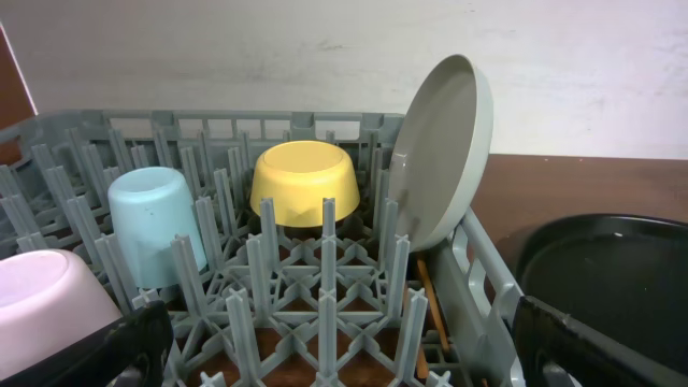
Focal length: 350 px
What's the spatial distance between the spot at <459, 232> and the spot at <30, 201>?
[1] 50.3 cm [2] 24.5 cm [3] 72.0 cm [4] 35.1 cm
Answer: 1
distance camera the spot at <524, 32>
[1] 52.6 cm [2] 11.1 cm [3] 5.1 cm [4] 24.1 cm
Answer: 1
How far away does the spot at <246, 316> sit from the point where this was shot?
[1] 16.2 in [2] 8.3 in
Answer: 2
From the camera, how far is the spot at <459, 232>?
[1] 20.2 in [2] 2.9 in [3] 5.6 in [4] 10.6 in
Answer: 4
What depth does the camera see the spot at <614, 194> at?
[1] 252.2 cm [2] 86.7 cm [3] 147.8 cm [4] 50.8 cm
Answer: 4
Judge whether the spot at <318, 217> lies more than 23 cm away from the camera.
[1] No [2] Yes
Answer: 2
